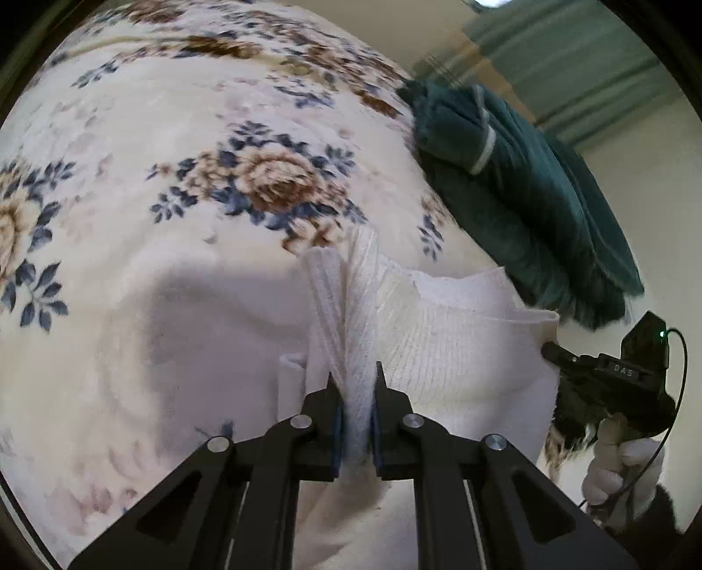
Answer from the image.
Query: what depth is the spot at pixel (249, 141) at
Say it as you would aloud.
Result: twenty-eight centimetres
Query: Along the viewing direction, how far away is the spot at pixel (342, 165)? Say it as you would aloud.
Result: thirty-six centimetres
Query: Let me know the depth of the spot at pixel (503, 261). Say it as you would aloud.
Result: fifty-three centimetres
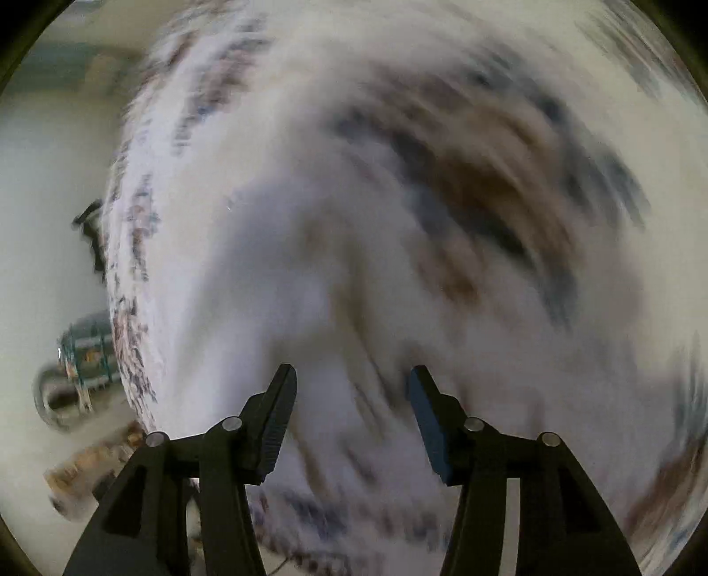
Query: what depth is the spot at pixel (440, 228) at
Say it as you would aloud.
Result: sixteen centimetres
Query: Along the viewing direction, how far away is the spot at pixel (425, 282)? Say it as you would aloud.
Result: seventeen centimetres
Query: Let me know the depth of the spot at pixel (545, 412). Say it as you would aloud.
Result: fourteen centimetres
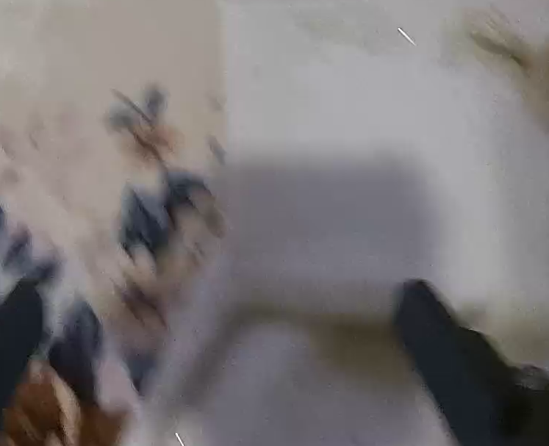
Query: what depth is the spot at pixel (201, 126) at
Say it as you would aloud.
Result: twenty-four centimetres
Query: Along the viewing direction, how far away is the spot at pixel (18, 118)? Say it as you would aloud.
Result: twenty-three centimetres
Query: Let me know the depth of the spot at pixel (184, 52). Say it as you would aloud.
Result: twenty-five centimetres
